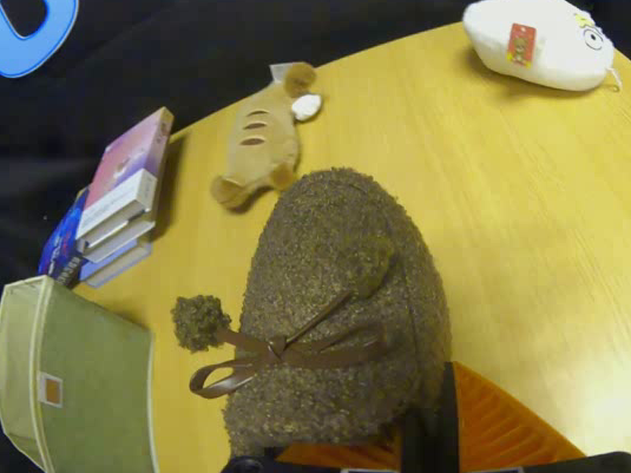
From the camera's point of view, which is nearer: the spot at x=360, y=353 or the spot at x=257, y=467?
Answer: the spot at x=257, y=467
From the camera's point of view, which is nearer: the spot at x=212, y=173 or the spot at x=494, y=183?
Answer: the spot at x=494, y=183
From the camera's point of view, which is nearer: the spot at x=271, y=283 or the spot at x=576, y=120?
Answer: the spot at x=271, y=283
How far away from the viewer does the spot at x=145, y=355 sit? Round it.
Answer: roughly 45 centimeters
